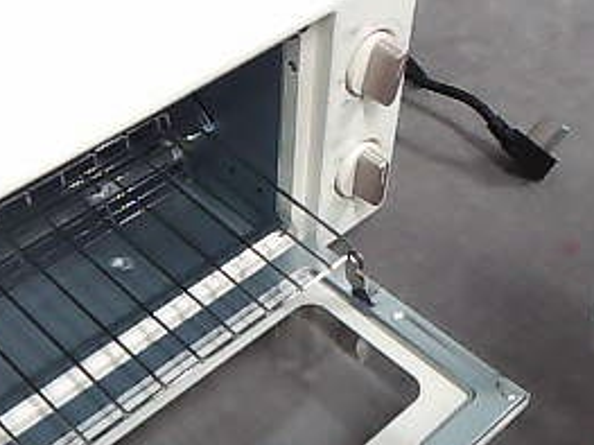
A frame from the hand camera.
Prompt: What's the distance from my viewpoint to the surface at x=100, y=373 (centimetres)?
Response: Roughly 54.3 cm.

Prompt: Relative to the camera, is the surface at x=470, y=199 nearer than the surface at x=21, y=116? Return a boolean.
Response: False

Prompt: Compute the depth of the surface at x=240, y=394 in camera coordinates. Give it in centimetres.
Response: Depth: 59.0 cm.

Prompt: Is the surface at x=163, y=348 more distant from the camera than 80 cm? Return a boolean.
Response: False

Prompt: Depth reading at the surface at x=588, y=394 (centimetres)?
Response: Somewhere near 60.0 cm.

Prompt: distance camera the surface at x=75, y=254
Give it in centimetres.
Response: Estimated at 61.3 cm.

